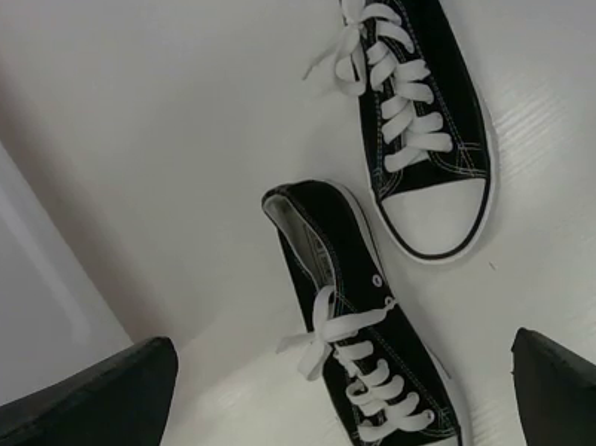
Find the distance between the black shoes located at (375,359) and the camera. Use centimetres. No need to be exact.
38 cm
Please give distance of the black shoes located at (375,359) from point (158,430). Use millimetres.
260 mm
